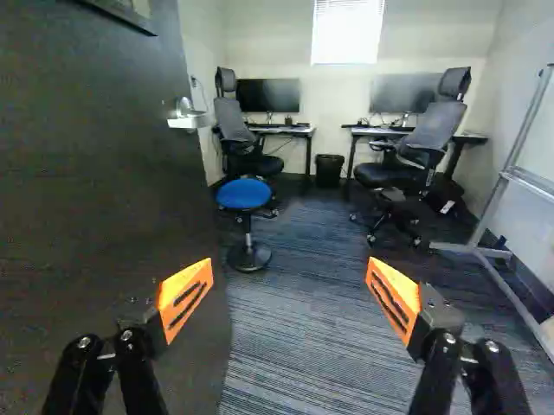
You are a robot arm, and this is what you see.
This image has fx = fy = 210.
1. Can you estimate how wide the black bin at x=327, y=163 actually is, in meters?
around 0.31 metres
2. Looking at this photo, what's the depth of the blue stool at x=243, y=196, in meters?
around 1.17 metres
3. Report the depth value at the blind at x=347, y=25. Give it in meters.
around 2.09 metres
